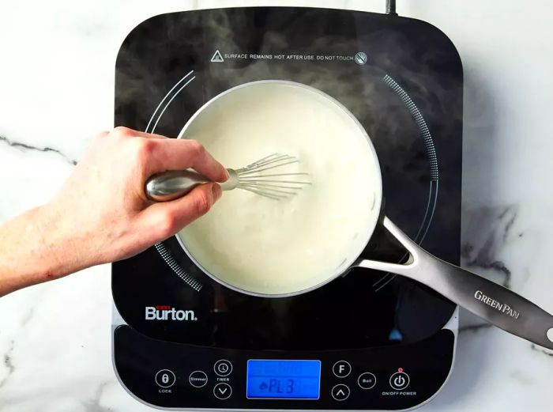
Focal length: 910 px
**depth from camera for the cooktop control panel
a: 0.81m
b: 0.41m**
a

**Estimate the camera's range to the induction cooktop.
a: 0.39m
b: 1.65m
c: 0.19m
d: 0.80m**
d

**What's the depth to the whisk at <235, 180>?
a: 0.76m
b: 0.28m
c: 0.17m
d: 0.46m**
a

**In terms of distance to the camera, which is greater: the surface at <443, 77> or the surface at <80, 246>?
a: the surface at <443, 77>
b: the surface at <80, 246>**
a

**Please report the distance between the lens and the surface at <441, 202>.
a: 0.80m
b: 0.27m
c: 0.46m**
a

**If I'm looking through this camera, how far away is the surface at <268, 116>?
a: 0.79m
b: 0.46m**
a

